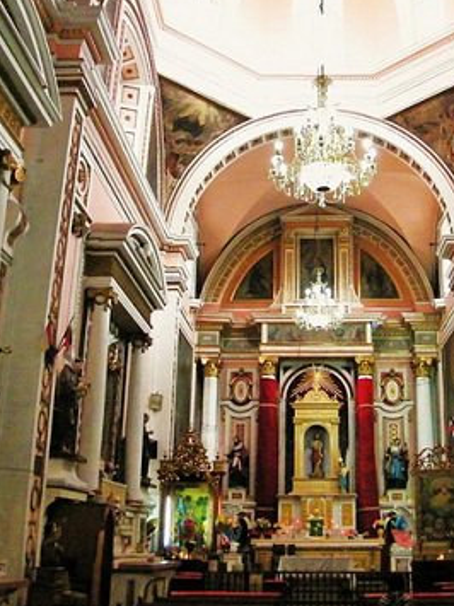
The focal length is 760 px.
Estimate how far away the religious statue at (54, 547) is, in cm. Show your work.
Edge pixels: (53, 521), (52, 567)
True span ≈ 37.9 cm
Span in the image = √((53 - 52)² + (567 - 521)²) = 46 px
Depth = focal length · true span / span in the image = 760 · 37.9 / 46 = 626.2 cm
